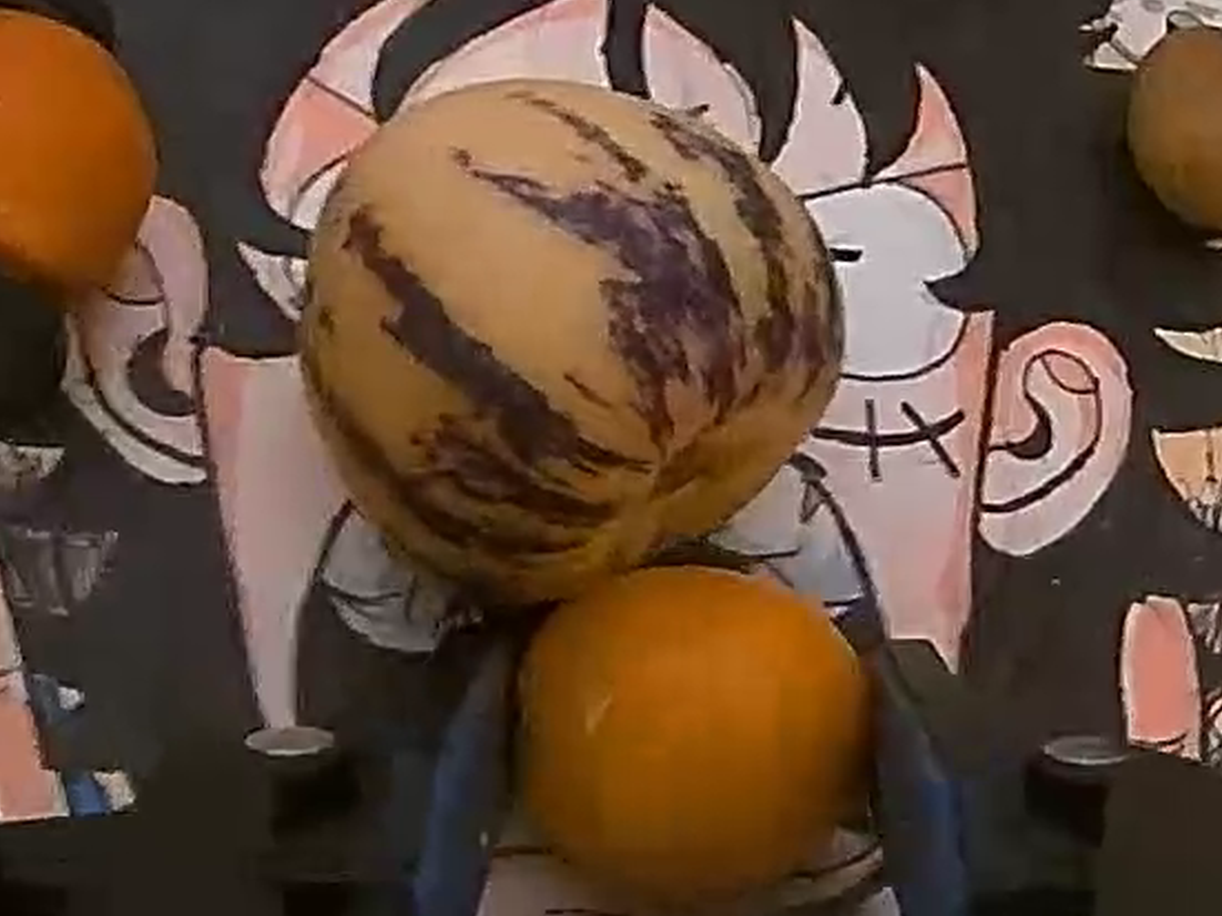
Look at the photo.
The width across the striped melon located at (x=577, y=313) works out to 5 cm.
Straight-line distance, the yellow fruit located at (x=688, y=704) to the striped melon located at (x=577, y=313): 3 cm.
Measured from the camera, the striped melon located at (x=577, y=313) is 14 cm away.
